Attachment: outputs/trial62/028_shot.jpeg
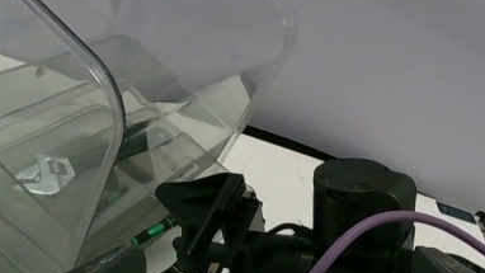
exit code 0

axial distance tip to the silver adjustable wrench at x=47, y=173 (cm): 16
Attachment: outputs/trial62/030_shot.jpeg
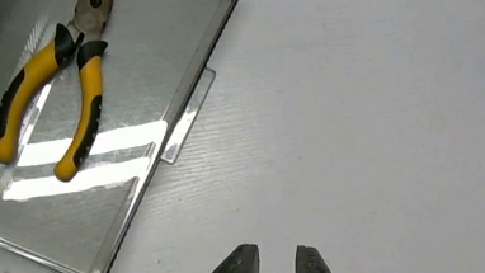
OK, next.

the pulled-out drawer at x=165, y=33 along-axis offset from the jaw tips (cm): 25
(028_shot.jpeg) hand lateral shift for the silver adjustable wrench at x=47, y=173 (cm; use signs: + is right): -18
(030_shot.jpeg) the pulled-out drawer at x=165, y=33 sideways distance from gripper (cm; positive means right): -9
